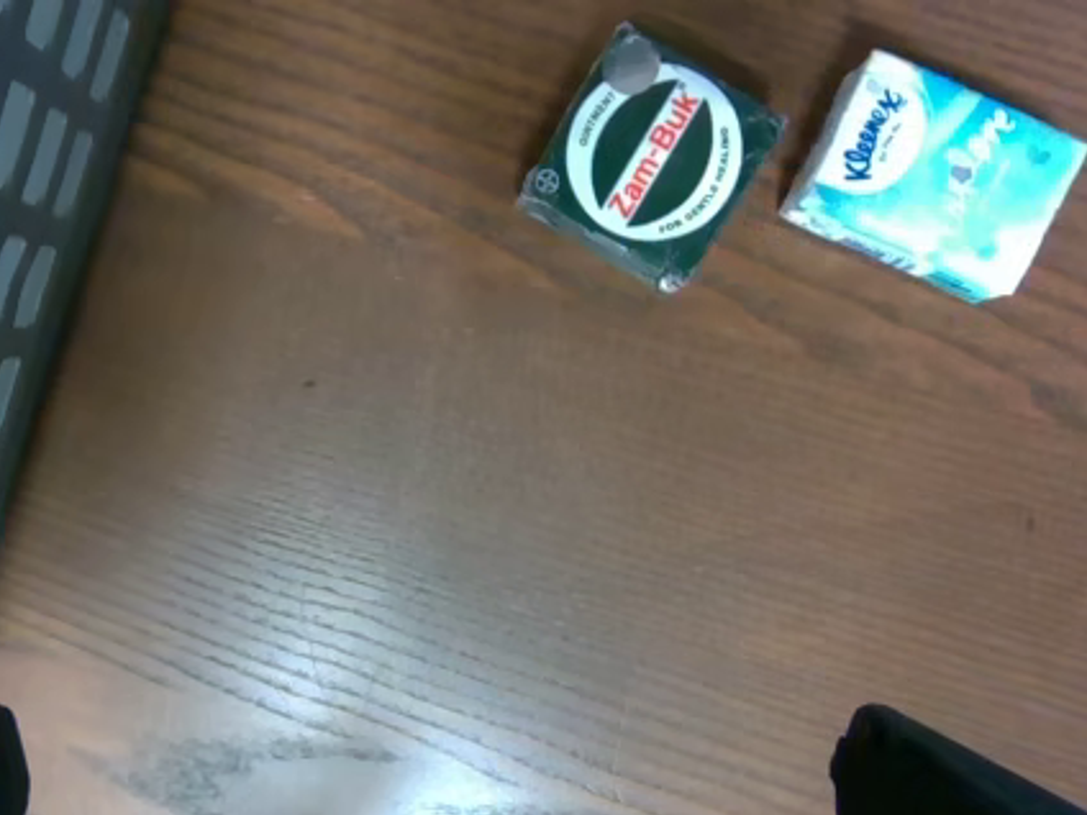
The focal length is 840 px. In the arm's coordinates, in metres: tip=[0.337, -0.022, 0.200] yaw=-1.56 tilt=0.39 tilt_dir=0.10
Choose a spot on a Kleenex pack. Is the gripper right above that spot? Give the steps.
Kleenex pack: pixel (942, 175)
Going straight down, the gripper lands at: (439, 519)
Gap right in the image ≈ 0.156 m
Gap up in the image ≈ 0.114 m
Image right, in the arm's axes = (cos(yaw), sin(yaw)) = (cos(-1.56), sin(-1.56)) = (0.011, -1.000)
Image up, in the arm's axes = (-sin(yaw), cos(yaw)) = (1.000, 0.011)
Move = gap right · image right + gap up · image up = 0.156 · (0.011, -1.000) + 0.114 · (1.000, 0.011) = (0.116, -0.155) m
New position = tip + move = (0.337, -0.022) + (0.116, -0.155) = (0.453, -0.177) m
Distance to move = √(0.116² + (-0.155)²) = 0.194 m
Lined up (within 0.02 m)? 0.194 ≥ 0.02, so no
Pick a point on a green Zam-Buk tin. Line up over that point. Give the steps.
Green Zam-Buk tin: pixel (652, 155)
Going straight down, the gripper lands at: (439, 519)
Gap right in the image ≈ 0.067 m
Gap up in the image ≈ 0.121 m
Image right, in the arm's axes = (cos(yaw), sin(yaw)) = (cos(-1.56), sin(-1.56)) = (0.011, -1.000)
Image up, in the arm's axes = (-sin(yaw), cos(yaw)) = (1.000, 0.011)
Move = gap right · image right + gap up · image up = 0.067 · (0.011, -1.000) + 0.121 · (1.000, 0.011) = (0.122, -0.066) m
New position = tip + move = (0.337, -0.022) + (0.122, -0.066) = (0.459, -0.088) m
Distance to move = √(0.122² + (-0.066)²) = 0.139 m
Already lined up (within 0.02 m)? 0.139 ≥ 0.02, so no
